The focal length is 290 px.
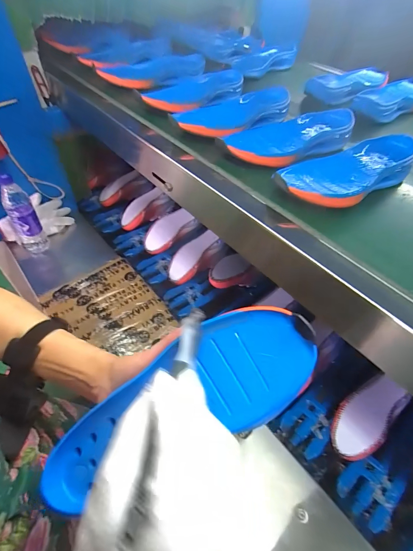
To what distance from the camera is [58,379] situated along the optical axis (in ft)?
1.074

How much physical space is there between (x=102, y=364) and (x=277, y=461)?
0.411m

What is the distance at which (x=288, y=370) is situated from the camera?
0.817 feet

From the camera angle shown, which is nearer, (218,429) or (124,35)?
(218,429)

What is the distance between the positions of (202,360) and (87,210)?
2.974ft

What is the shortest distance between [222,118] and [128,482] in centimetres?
56.3

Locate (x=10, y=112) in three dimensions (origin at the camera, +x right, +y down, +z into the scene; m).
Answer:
(-0.515, -0.428, 0.764)

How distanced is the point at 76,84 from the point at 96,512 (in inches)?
32.16

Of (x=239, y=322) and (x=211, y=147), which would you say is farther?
(x=211, y=147)

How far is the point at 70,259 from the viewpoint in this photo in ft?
2.932

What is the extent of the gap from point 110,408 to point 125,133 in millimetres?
482

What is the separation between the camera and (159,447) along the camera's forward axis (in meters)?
0.173

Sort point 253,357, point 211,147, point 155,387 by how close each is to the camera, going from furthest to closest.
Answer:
1. point 211,147
2. point 253,357
3. point 155,387

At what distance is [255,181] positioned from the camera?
17.96 inches

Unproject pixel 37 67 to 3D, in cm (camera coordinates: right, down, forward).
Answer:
(-41.1, -50.6, 70.8)

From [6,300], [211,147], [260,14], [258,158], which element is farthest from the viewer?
[260,14]

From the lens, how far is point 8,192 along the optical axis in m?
0.709

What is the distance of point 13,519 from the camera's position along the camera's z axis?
0.893ft

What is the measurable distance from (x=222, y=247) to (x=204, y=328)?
585 mm

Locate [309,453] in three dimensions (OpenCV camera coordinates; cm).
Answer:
(20.5, 35.4, 58.0)

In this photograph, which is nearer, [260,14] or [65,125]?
[65,125]

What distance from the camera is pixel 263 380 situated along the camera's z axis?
25.7cm

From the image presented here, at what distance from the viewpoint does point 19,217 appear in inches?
28.94
